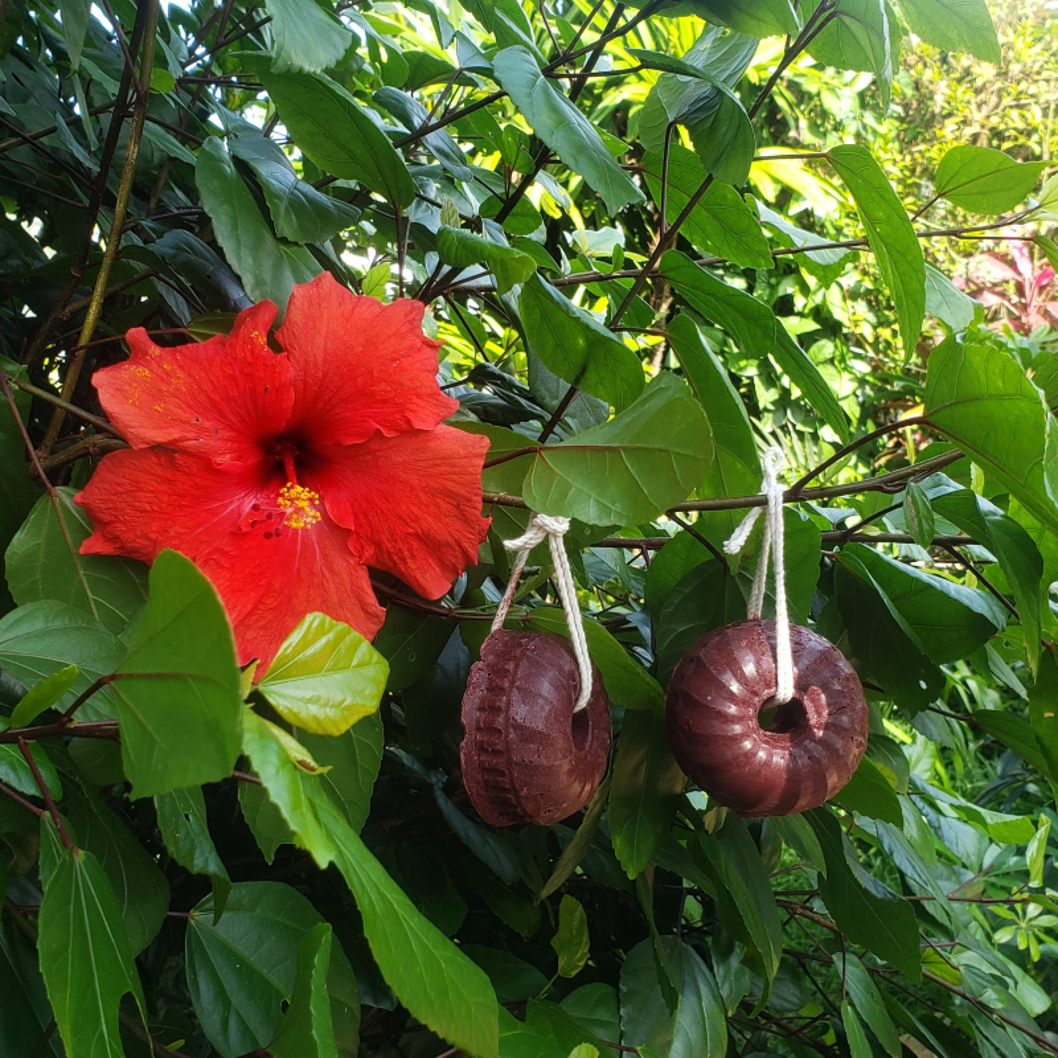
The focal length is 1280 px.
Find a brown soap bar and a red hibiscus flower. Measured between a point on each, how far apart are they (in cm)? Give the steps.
Brown soap bar: at (790, 734), depth ≈ 45.8 cm
Red hibiscus flower: at (291, 463), depth ≈ 47.9 cm
Difference across the image ≈ 20.8 cm
Depth difference = 47.9 − 45.8 = 2.1 cm
Total distance = √(difference across the image² + depth difference²) = √(20.8² + 2.1²) = 20.9 cm
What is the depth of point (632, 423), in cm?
45.2
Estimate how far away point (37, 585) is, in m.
0.456
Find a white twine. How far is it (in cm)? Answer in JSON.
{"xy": [776, 565], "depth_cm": 45.3}
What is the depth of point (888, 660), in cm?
57.1
